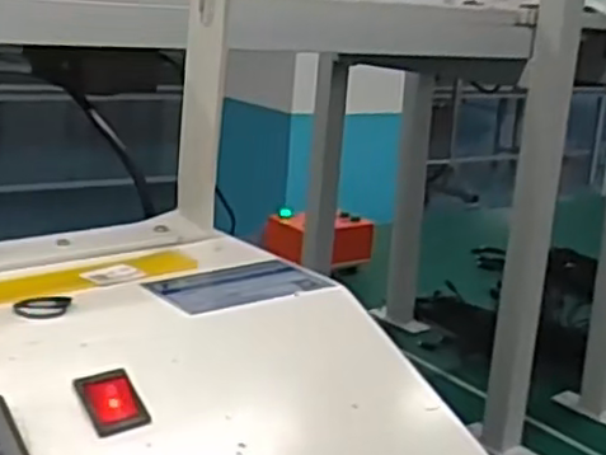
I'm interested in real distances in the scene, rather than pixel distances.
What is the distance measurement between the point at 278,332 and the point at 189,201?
158mm

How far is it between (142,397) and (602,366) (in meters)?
0.707

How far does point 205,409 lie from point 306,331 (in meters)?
0.086

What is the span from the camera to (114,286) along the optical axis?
47.7 cm

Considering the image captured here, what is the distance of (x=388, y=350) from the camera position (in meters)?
0.474

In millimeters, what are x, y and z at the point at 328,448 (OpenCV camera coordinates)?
(12, 104, 407)

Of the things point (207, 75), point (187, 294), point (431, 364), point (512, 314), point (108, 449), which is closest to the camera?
point (108, 449)

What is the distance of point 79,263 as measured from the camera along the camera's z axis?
512 mm

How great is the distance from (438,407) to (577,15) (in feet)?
1.560

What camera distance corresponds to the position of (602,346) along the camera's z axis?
37.74 inches

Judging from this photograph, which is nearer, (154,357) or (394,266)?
(154,357)

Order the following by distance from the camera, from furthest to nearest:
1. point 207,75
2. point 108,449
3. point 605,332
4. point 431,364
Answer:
1. point 431,364
2. point 605,332
3. point 207,75
4. point 108,449

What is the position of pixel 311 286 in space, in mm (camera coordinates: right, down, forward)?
(5, 34, 496)

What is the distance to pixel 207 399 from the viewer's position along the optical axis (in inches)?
15.98

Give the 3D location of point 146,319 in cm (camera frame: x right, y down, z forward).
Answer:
(-8.0, 4.7, 43.9)

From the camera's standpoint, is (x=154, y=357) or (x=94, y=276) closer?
(x=154, y=357)

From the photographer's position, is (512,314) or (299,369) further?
(512,314)

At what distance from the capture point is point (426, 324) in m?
1.215

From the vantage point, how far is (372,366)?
18.16 inches

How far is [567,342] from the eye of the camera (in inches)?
39.70

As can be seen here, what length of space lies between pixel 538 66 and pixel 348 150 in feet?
1.871

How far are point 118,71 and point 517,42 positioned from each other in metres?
0.380

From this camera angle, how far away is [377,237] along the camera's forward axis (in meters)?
1.384
